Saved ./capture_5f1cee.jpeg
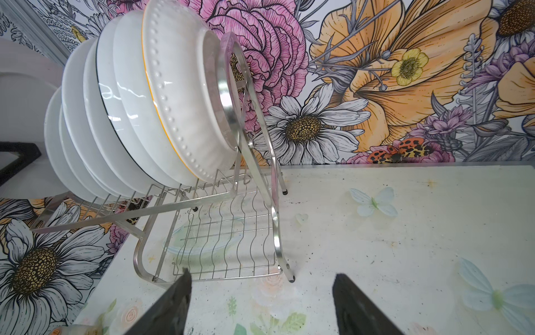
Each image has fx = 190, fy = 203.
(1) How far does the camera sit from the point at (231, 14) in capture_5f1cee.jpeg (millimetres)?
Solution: about 385 mm
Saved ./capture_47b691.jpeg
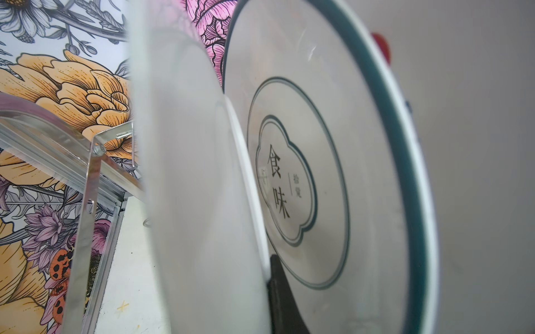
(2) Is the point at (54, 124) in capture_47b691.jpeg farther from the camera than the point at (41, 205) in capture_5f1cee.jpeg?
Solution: no
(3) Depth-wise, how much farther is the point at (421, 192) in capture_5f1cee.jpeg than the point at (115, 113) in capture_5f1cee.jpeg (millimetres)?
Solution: about 300 mm
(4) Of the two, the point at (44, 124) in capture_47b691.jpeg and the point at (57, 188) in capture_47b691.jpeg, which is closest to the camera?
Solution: the point at (44, 124) in capture_47b691.jpeg
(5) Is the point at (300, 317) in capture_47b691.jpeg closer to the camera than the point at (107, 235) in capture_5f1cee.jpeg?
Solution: yes
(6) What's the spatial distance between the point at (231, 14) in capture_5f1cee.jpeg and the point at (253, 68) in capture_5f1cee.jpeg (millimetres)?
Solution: about 106 mm
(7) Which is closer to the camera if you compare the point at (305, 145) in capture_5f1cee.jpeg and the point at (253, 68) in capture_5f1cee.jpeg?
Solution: the point at (253, 68) in capture_5f1cee.jpeg
